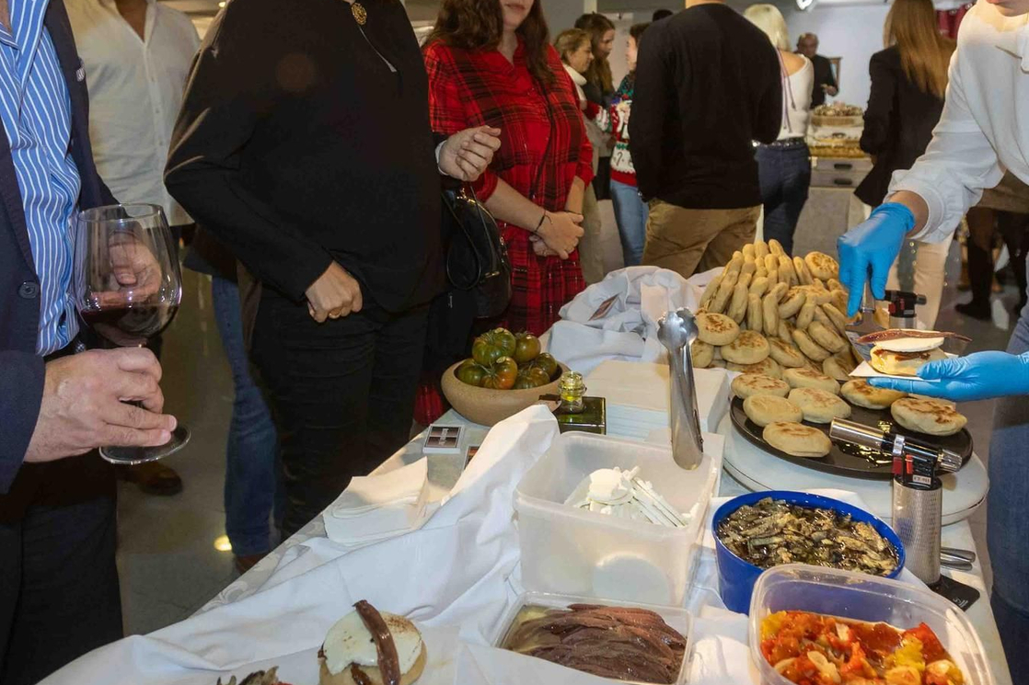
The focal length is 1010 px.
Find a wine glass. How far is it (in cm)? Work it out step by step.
Location: (126, 291)
Endpoints: (117, 206), (146, 460)
Apparent size = √((146 − 117)² + (460 − 206)²) = 256 px
True size ≈ 21.4 cm
Depth = focal length × true size / apparent size = 1010 × 21.4 / 256 = 84.4 cm
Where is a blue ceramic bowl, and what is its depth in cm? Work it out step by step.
Location: (750, 572)
Endpoints: (719, 561), (888, 524)
Apparent size = √((888 − 719)² + (561 − 524)²) = 173 px
True size ≈ 15.5 cm
Depth = focal length × true size / apparent size = 1010 × 15.5 / 173 = 90.5 cm
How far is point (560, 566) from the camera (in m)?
0.912
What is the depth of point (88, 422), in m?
0.787
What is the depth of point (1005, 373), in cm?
102.9
